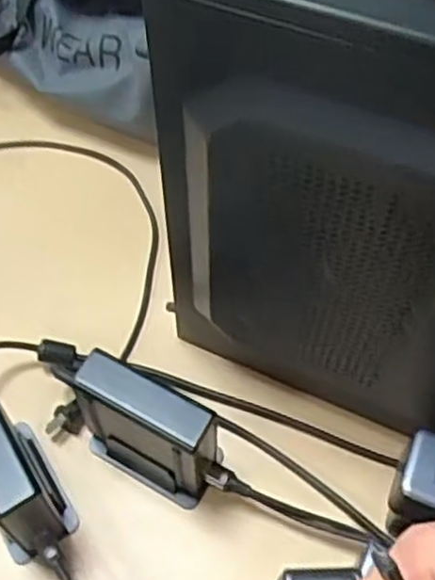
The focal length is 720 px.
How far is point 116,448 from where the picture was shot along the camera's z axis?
1.988 ft

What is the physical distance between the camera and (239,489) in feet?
1.91

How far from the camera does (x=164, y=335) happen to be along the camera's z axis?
0.67 meters

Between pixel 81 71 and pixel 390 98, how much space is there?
19.83 inches

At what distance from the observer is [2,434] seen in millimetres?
516

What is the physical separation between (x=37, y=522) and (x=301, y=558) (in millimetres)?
207

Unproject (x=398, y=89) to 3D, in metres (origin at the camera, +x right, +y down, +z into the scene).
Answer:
(0.083, -0.092, 0.328)

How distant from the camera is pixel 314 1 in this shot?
1.017ft

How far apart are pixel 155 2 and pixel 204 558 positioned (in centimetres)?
42.5

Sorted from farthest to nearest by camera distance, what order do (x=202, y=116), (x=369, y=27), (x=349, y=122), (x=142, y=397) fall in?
1. (x=142, y=397)
2. (x=202, y=116)
3. (x=349, y=122)
4. (x=369, y=27)

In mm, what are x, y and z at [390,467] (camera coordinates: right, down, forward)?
(142, 146, 619)

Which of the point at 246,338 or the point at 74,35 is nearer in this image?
the point at 246,338

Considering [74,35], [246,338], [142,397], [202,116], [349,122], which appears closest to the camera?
[349,122]

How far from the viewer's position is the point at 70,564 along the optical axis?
0.58m

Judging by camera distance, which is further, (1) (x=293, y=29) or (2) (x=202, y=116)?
(2) (x=202, y=116)

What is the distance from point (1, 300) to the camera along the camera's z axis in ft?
2.33

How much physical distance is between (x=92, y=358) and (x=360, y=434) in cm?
24.6

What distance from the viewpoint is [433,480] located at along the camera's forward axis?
1.686ft

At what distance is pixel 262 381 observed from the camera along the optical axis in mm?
656

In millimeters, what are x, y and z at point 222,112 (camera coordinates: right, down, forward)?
(3, -96, 384)

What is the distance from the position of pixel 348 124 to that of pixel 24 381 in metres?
0.42

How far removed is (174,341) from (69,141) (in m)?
0.30
